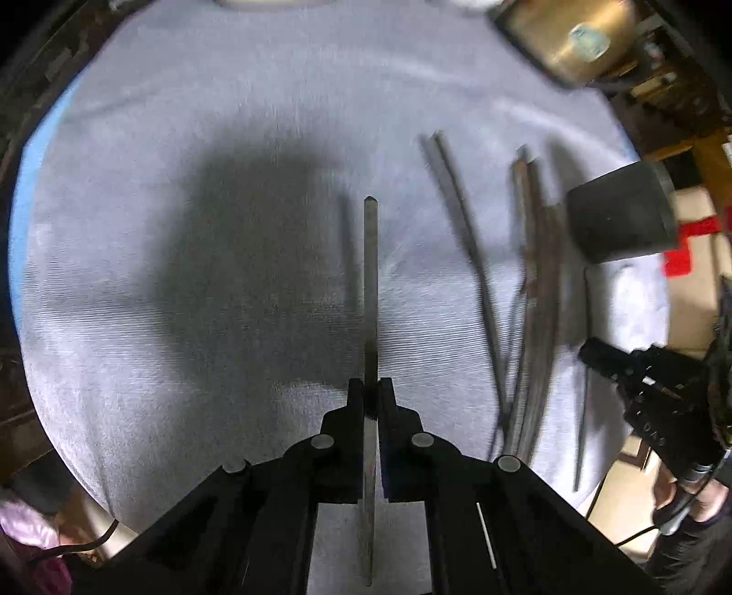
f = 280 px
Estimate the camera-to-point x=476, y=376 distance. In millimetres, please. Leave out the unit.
144
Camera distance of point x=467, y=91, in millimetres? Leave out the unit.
149
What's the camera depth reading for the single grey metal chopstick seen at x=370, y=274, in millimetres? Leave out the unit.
121
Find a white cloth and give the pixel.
x=182, y=137
